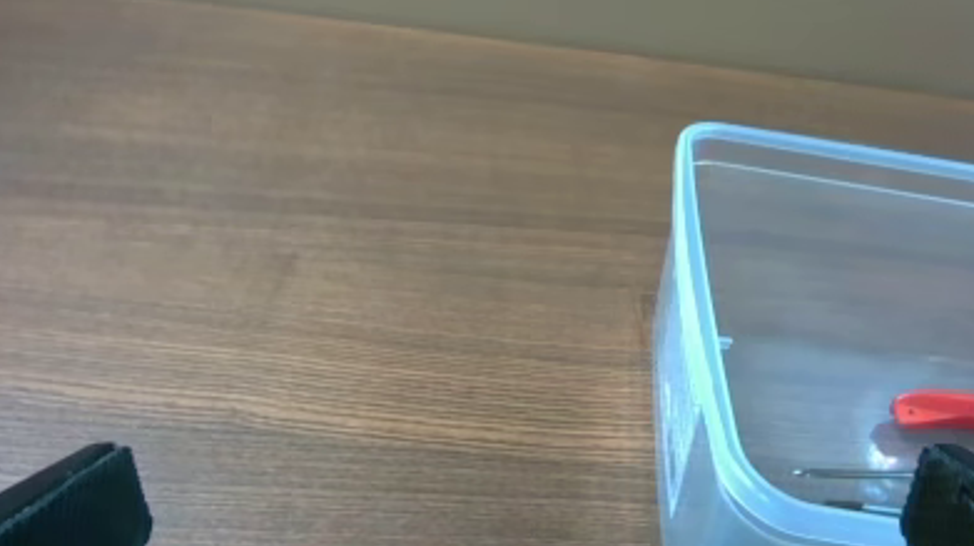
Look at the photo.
- How far do the arm's fingertips sit from the container at x=883, y=273? I need it in millimetres. Just the number.
= 295
